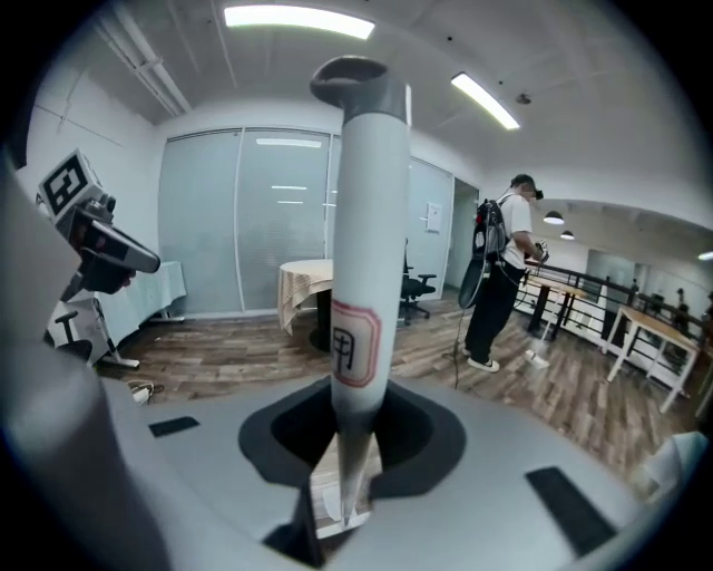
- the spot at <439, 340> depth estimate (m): 1.7
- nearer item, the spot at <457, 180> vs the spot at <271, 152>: spot at <271, 152>
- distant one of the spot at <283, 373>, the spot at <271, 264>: spot at <271, 264>
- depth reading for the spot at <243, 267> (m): 1.8
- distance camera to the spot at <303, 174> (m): 1.8
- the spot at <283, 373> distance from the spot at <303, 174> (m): 2.1
